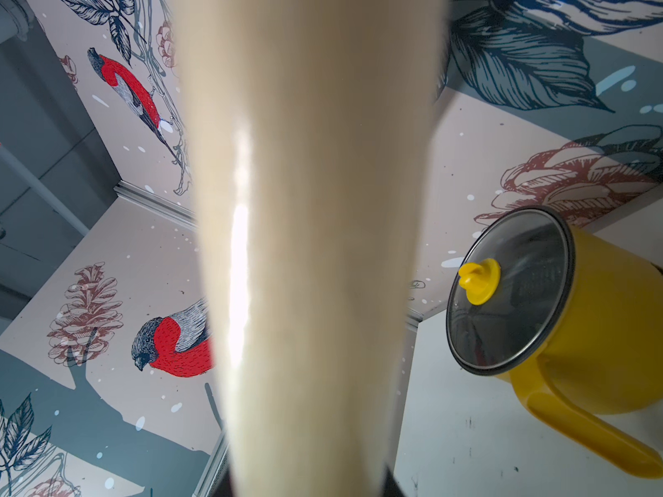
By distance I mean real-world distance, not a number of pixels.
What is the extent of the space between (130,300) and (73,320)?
0.427ft

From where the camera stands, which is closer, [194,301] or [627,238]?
[627,238]

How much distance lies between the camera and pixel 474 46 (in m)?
0.314

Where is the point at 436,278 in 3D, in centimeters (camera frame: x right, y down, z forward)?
(23.5, 6.4, 65.9)

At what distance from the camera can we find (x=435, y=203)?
0.498 metres

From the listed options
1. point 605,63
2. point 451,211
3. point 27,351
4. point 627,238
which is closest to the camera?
point 605,63

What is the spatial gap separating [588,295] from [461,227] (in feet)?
0.941

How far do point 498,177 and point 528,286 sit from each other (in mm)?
207

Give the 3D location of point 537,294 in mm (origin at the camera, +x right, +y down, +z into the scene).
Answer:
(175, 37, 257)

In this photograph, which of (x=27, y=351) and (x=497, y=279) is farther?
(x=27, y=351)

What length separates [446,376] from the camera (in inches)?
22.01

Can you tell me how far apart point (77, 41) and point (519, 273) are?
765 millimetres

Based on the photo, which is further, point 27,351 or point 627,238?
point 27,351

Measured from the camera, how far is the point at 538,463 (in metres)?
0.336

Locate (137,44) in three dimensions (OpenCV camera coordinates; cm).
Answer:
(-32.5, -31.7, 43.5)

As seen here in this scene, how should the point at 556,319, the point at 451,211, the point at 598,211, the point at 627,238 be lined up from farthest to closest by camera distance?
the point at 451,211
the point at 598,211
the point at 627,238
the point at 556,319

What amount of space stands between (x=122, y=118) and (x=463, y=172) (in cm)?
70.2

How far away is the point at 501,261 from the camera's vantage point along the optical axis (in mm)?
311

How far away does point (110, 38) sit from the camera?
17.35 inches

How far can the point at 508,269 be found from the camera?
298 millimetres

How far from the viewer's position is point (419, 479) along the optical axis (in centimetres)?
51.4

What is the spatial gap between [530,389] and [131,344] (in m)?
0.780

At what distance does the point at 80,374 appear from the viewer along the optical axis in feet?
1.974
